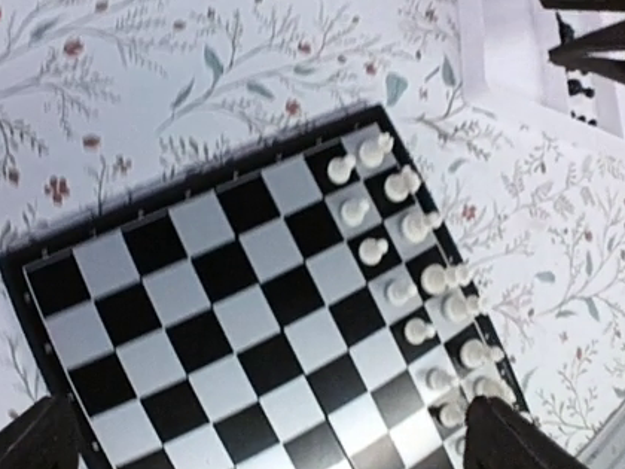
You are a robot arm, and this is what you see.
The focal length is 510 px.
Operator: To aim straight at the floral cloth located at <55, 30>, how far up or down in the gripper's own frame should the gripper travel?
Robot: up: 1.4 inches
Operator: How far laterally do the gripper fingers have to travel to be aligned with the checkered board located at <240, 372>?
Robot: left: 0.7 inches
Operator: Looking at the gripper, is the floral cloth located at <55, 30> off to its left or its right?
Robot: left
Operator: The checkered board located at <240, 372>: how far in front of the fingers, along the direction the hand points?
Robot: about 5.6 inches
